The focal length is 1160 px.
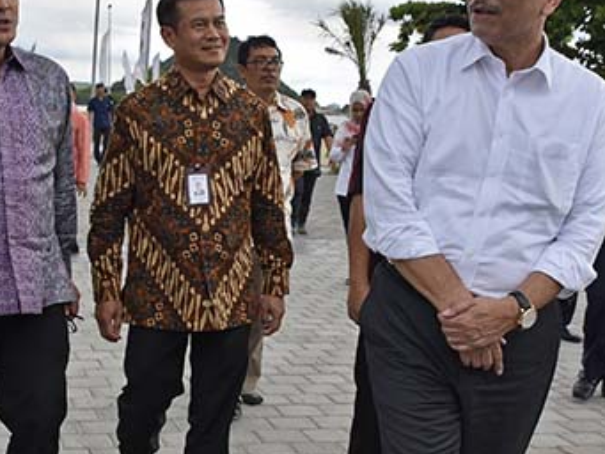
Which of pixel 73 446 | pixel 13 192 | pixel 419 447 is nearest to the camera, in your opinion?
pixel 419 447

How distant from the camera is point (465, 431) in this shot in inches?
129

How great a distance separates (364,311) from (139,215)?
4.09ft

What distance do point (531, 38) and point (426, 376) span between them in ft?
3.26

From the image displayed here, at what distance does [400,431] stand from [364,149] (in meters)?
0.84

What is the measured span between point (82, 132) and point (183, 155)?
8.10 meters

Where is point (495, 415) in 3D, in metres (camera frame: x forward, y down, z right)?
(3.29, 0.54, 0.54)

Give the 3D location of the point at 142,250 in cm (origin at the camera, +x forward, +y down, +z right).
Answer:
(438, 9, -61)

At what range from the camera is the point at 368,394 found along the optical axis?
16.0ft

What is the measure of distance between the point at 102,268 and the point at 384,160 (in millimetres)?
1504

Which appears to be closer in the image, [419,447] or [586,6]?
[419,447]

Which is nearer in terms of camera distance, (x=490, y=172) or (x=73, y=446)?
(x=490, y=172)

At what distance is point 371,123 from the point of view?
341 centimetres

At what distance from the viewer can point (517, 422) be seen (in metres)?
3.34

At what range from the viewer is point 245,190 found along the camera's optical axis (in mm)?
4436

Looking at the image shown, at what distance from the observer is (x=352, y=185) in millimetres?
5249

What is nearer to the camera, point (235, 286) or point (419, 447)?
point (419, 447)

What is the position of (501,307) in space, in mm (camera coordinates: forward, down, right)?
(3182, 221, 537)

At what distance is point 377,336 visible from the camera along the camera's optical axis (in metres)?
3.36

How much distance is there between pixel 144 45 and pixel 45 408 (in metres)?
21.2

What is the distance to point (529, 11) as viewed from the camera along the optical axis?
10.9 feet

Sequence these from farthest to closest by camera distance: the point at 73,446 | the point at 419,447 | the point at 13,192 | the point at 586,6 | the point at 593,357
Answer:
the point at 586,6 > the point at 593,357 > the point at 73,446 > the point at 13,192 > the point at 419,447

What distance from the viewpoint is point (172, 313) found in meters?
4.26
